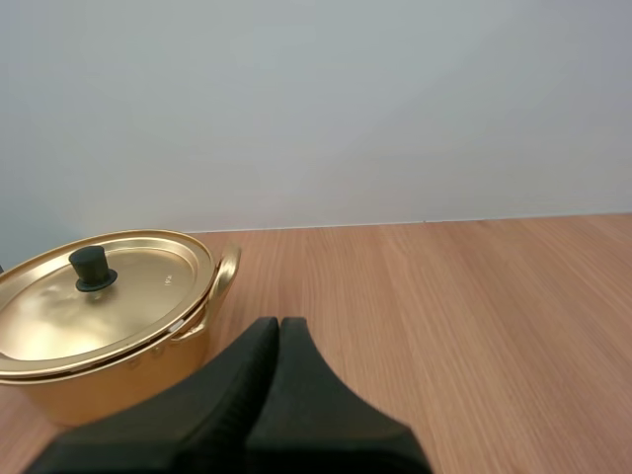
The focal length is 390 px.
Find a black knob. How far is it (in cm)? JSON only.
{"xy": [89, 261], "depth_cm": 26.5}
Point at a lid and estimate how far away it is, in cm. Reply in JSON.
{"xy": [91, 300], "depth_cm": 26.4}
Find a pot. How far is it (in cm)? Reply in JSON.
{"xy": [106, 328], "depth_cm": 23.9}
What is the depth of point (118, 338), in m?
0.23
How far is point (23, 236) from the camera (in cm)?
50.9
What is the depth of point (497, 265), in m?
0.41
